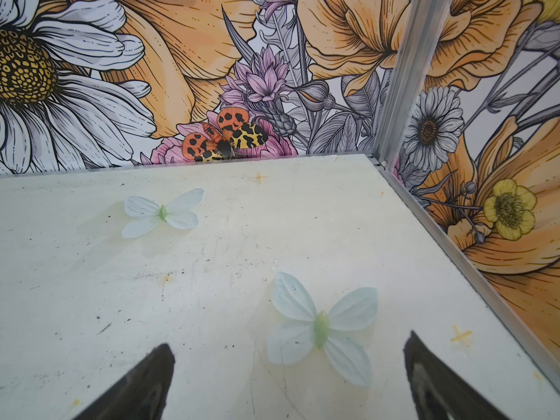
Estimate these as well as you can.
Relative to the camera, is the printed butterfly located at 320,324 farther off than the surface at 13,105? -> No.
Relative to the camera, is the surface at 309,373 farther off than the surface at 46,137? -> No.
Relative to the camera, is the surface at 525,288 farther off than the surface at 418,123? -> No.
